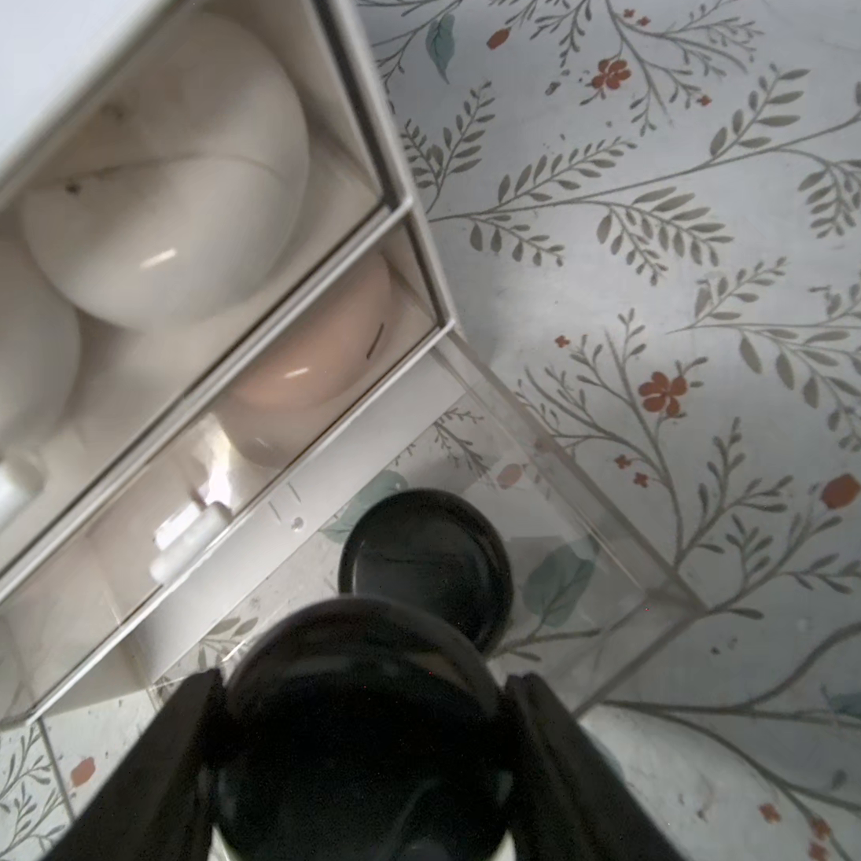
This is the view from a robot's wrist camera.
The glossy black earphone case @ (355, 770) sits 1.8cm from the gripper's fingertips.
